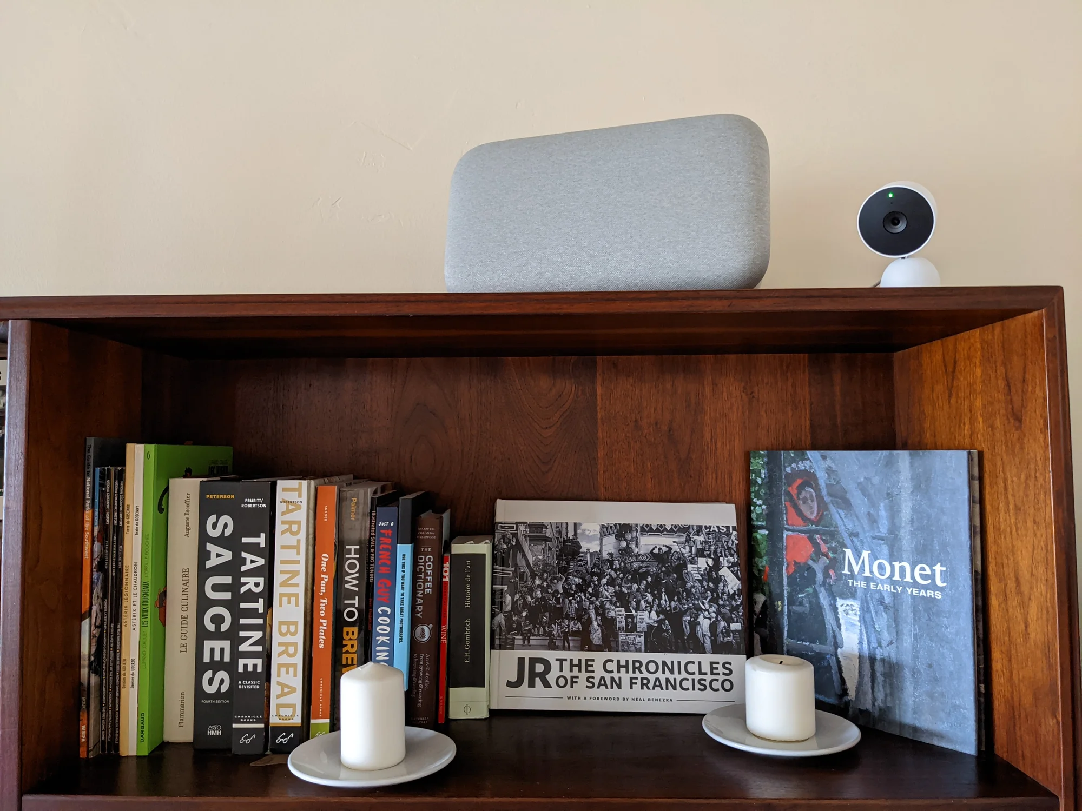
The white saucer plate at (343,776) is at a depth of 0.788 m.
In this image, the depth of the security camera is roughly 0.881 m.
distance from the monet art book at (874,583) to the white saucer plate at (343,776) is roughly 0.527 m
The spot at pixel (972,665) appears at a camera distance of 0.841 m.
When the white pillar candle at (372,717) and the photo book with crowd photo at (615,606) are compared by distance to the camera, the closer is the white pillar candle.
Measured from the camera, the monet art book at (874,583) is 0.915 m away.
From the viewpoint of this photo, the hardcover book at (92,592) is 0.857 m away.
